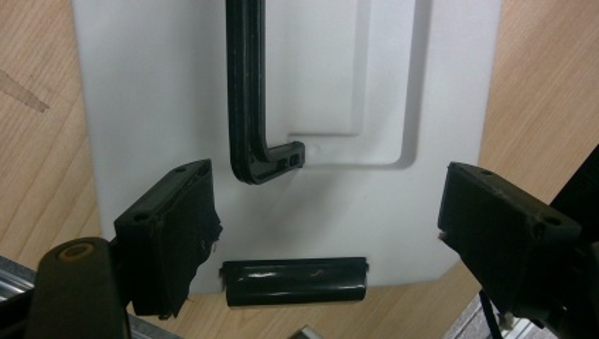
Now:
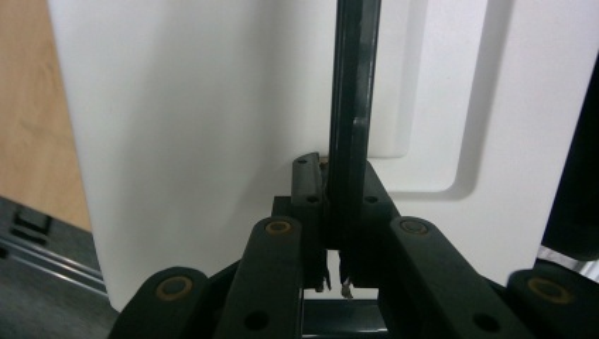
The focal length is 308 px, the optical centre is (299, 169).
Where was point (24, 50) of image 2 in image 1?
out of view
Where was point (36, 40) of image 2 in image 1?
out of view
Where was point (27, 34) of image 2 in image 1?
out of view
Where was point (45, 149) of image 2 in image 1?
out of view
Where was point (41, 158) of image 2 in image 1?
out of view
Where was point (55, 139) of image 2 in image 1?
out of view
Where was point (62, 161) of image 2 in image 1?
out of view
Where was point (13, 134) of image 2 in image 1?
out of view
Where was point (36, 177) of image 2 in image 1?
out of view
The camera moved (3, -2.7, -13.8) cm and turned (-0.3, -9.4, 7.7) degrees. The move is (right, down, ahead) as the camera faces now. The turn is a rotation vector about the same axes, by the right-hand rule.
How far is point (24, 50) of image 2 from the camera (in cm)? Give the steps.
In image 1: out of view, so can't triangulate
Estimated depth ≈ 27.7 cm
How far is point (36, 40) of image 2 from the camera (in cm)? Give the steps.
In image 1: out of view, so can't triangulate
Estimated depth ≈ 27.5 cm
